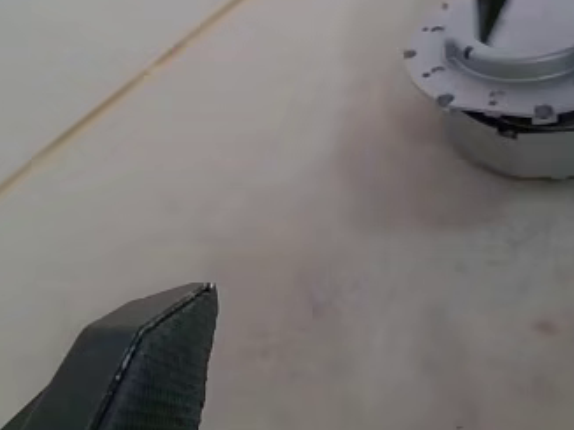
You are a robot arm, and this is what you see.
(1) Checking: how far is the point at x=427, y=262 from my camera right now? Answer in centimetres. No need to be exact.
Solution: That's 24 cm.
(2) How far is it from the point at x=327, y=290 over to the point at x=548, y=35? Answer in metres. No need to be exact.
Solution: Best guess: 0.12 m.
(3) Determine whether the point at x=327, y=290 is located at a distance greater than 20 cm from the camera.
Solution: Yes.
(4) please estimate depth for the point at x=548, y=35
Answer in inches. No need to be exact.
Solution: Around 10 in.
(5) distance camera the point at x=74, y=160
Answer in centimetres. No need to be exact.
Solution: About 34 cm.
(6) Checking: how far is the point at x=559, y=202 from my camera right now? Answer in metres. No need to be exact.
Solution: It's 0.24 m away.
